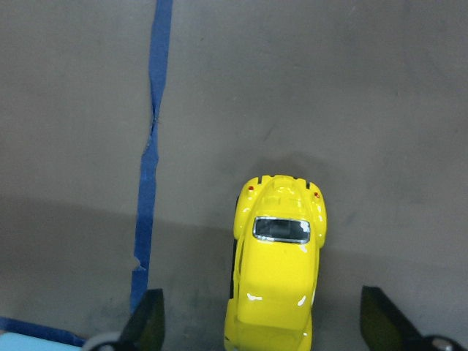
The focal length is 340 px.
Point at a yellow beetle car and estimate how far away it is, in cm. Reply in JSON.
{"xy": [280, 221], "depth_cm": 16.1}
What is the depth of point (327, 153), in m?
0.181
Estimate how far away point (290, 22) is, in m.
0.170
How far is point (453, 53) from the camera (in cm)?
16.5
